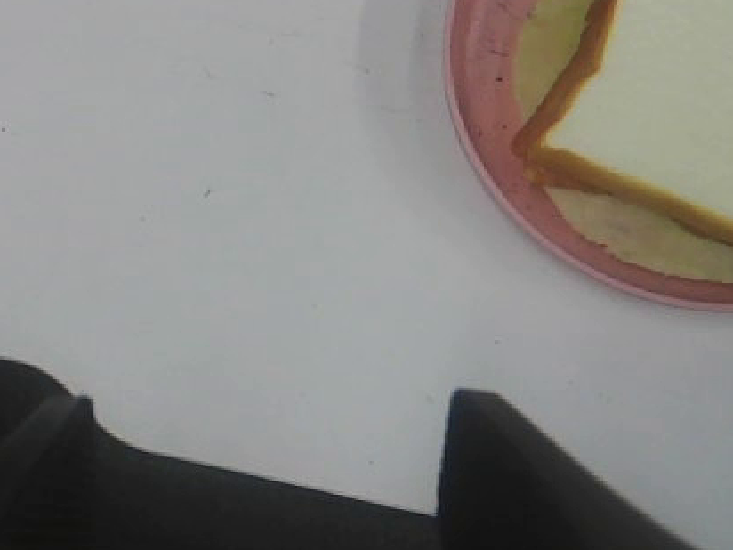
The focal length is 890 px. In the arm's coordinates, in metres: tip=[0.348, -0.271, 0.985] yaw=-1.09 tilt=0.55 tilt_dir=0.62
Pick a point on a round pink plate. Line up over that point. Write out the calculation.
Round pink plate: at (481, 50)
Where the gripper would land: (300, 415)
Error right in the picture ~ 0.080 m
Error up in the picture ~ 0.160 m
Picture right, in the arm's axes = (cos(yaw), sin(yaw)) = (cos(-1.09), sin(-1.09)) = (0.462, -0.887)
Picture up, in the arm's axes = (-sin(yaw), cos(yaw)) = (0.887, 0.462)
Move = error right * picture right + error up * picture up = 0.080 * (0.462, -0.887) + 0.160 * (0.887, 0.462) = (0.179, 0.003) m
New position = tip + move = (0.348, -0.271) + (0.179, 0.003) = (0.527, -0.268) m
Distance to move = sqrt(0.179**2 + 0.003**2) = 0.179 m
Lined up already (within 0.02 m)? 0.179 >= 0.02, so no
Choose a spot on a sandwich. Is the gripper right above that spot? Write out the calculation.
Sandwich: at (703, 75)
Where the gripper would land: (300, 415)
Error right in the picture ~ 0.153 m
Error up in the picture ~ 0.129 m
Picture right, in the arm's axes = (cos(yaw), sin(yaw)) = (cos(-1.09), sin(-1.09)) = (0.462, -0.887)
Picture up, in the arm's axes = (-sin(yaw), cos(yaw)) = (0.887, 0.462)
Move = error right * picture right + error up * picture up = 0.153 * (0.462, -0.887) + 0.129 * (0.887, 0.462) = (0.185, -0.076) m
New position = tip + move = (0.348, -0.271) + (0.185, -0.076) = (0.533, -0.347) m
Distance to move = sqrt(0.185**2 + (-0.076)**2) = 0.200 m
Lined up (within 0.02 m)? 0.200 >= 0.02, so no
